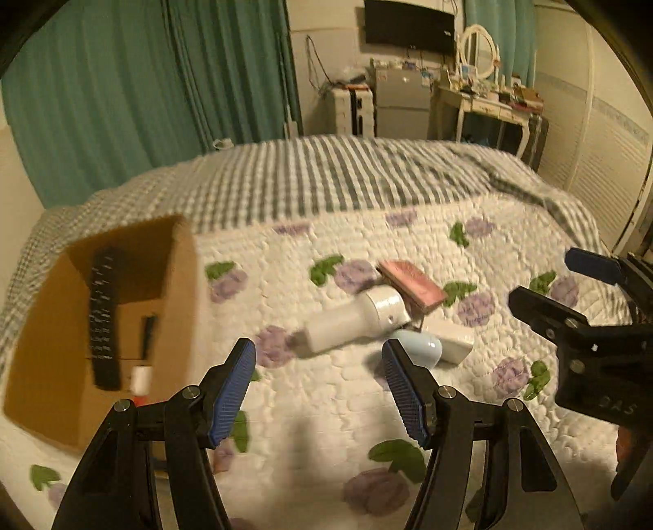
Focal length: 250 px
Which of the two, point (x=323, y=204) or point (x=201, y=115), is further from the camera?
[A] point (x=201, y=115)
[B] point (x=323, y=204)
A

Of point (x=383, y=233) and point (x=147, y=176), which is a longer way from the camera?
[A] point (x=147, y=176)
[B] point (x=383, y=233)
A

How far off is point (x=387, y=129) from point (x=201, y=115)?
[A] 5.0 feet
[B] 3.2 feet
A

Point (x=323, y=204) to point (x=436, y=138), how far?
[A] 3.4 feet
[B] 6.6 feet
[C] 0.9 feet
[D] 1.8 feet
B

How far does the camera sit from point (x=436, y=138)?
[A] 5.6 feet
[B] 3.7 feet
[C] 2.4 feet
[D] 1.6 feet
A

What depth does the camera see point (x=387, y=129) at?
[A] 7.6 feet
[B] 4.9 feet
B

